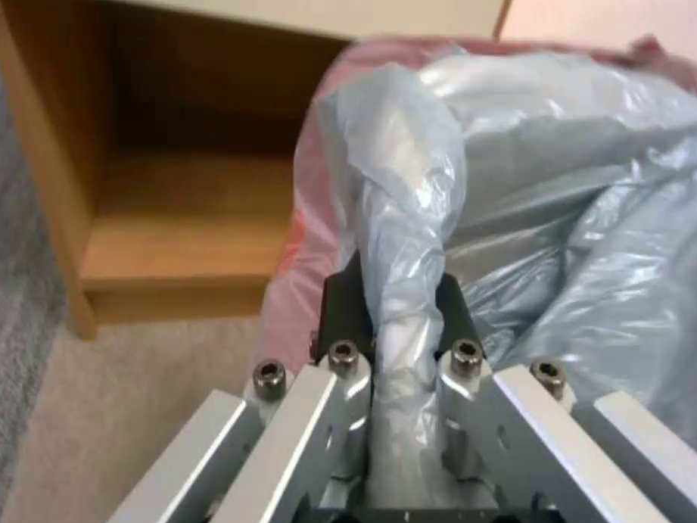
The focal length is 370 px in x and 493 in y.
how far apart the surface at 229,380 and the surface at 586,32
82.1 cm

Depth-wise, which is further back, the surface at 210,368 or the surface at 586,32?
The surface at 586,32

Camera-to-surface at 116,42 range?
51.4 cm

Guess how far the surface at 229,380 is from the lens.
41.3 cm

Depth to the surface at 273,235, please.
46.2 cm

